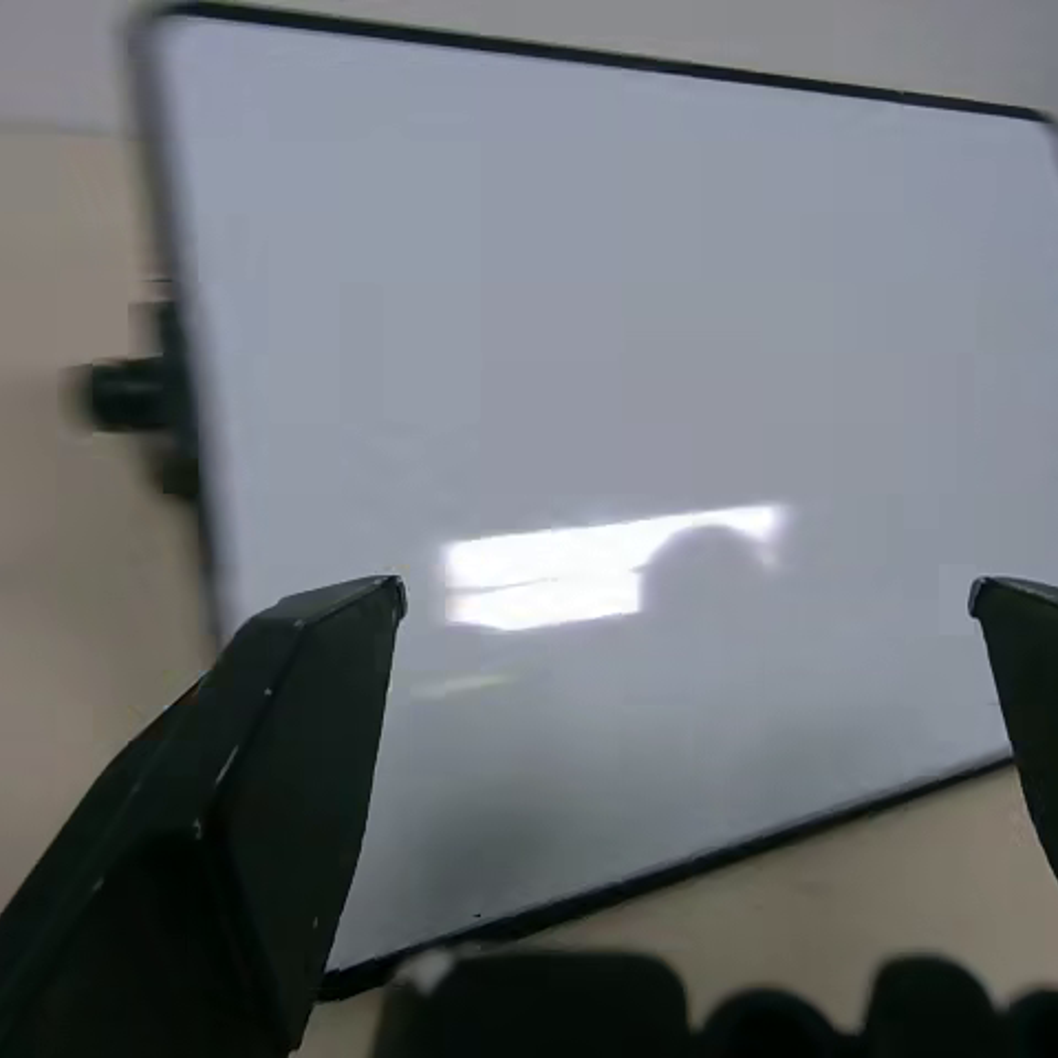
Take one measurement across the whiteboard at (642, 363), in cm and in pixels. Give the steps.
Real span ≈ 19.5 cm
Edges: (540, 47), (793, 825)
Span in pixels = sqrt((793 - 540)^2 + (825 - 47)^2) = 818 px
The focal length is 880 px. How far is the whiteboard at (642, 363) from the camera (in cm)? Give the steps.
Distance = focal length * real span / span in pixels = 880 * 19.5 / 818 = 21.0 cm
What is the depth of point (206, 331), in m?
0.169
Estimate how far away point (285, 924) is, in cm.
6.9
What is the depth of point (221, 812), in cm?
6.0
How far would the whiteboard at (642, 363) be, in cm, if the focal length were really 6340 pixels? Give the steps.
Distance = focal length * real span / span in pixels = 6340 * 19.5 / 818 = 151.1 cm
